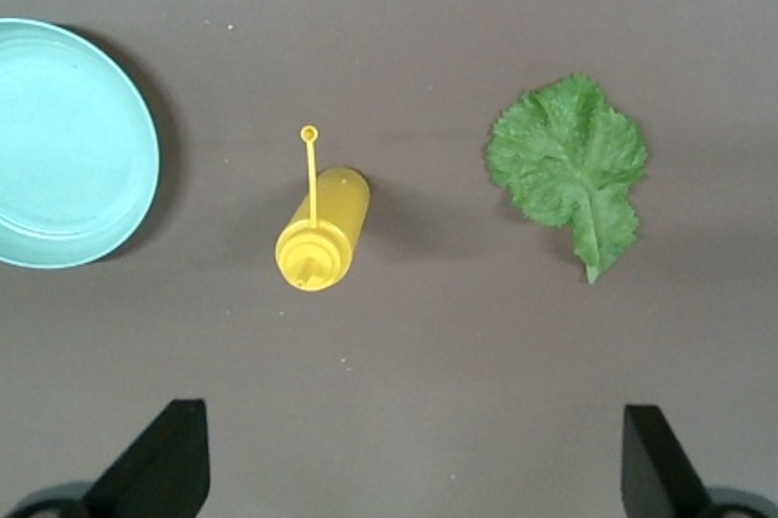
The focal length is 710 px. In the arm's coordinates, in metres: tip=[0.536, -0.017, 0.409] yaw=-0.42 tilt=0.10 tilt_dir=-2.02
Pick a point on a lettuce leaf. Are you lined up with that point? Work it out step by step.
Lettuce leaf: at (567, 155)
Spot straight below the gripper: (450, 129)
Error right in the image ~ 0.092 m
Error up in the image ~ -0.020 m
Image right, in the arm's axes = (cos(yaw), sin(yaw)) = (cos(-0.42), sin(-0.42)) = (0.913, -0.408)
Image up, in the arm's axes = (-sin(yaw), cos(yaw)) = (0.408, 0.913)
Move = error right * image right + error up * image up = 0.092 * (0.913, -0.408) + (-0.020) * (0.408, 0.913) = (0.076, -0.056) m
Target = tip + move = (0.536, -0.017) + (0.076, -0.056) = (0.612, -0.073) m
Length of the move = sqrt(0.076**2 + (-0.056)**2) = 0.094 m
Lined up (within 0.02 m)? 0.094 >= 0.02, so no
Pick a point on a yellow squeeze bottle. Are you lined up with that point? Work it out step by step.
Yellow squeeze bottle: at (320, 238)
Spot straight below the gripper: (450, 129)
Error right in the image ~ -0.077 m
Error up in the image ~ -0.042 m
Image right, in the arm's axes = (cos(yaw), sin(yaw)) = (cos(-0.42), sin(-0.42)) = (0.913, -0.408)
Image up, in the arm's axes = (-sin(yaw), cos(yaw)) = (0.408, 0.913)
Move = error right * image right + error up * image up = -0.077 * (0.913, -0.408) + (-0.042) * (0.408, 0.913) = (-0.087, -0.007) m
Target = tip + move = (0.536, -0.017) + (-0.087, -0.007) = (0.449, -0.024) m
Length of the move = sqrt((-0.087)**2 + (-0.007)**2) = 0.087 m
Lined up (within 0.02 m)? 0.087 >= 0.02, so no
